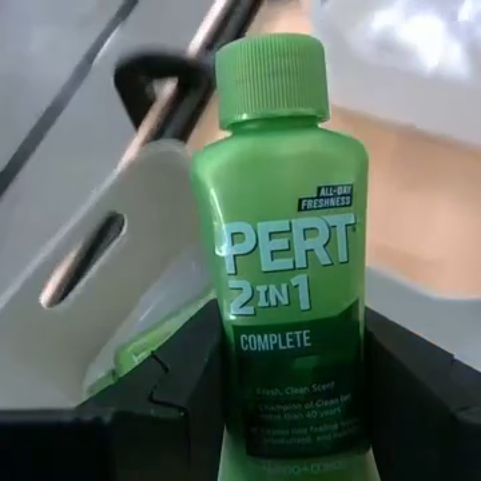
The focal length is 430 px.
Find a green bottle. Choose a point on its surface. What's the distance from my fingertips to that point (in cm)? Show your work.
Where the fingertips would meet: at (289, 320), depth: about 11.0 cm
Green bottle: at (279, 175), depth: about 8.2 cm
Forward = object depth - fingertip depth = 8.2 - 11.0 = -2.8 cm
Right of the fingertips: about -0.4 cm
Down from the fingertips: about -3.2 cm
Distance = sqrt(forward^2 + right^2 + down^2) = sqrt((-2.8)^2 + (-0.4)^2 + (-3.2)^2) = 4.3 cm
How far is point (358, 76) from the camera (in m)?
0.274
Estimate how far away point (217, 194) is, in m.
0.086
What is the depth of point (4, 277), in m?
1.385
